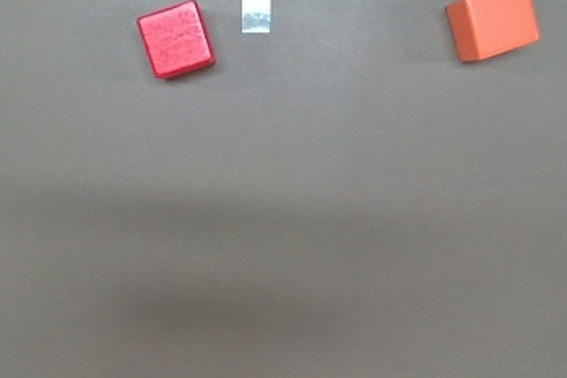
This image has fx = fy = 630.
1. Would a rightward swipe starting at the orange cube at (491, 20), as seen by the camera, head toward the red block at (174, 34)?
no
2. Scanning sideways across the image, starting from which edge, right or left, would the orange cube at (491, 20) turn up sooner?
right
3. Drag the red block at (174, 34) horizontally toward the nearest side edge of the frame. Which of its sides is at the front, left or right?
left
